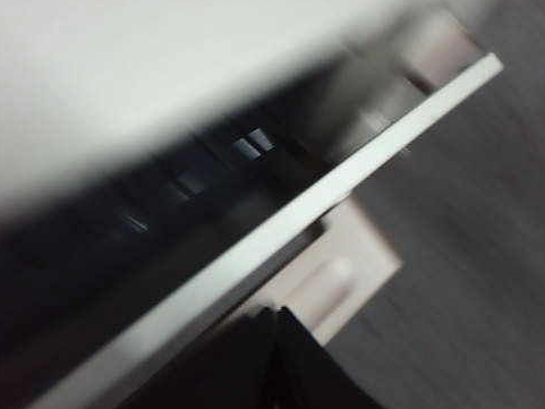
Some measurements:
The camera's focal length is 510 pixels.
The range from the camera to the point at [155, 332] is 129 mm.
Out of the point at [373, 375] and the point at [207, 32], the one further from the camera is the point at [373, 375].
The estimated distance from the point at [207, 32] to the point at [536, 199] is 348 mm.
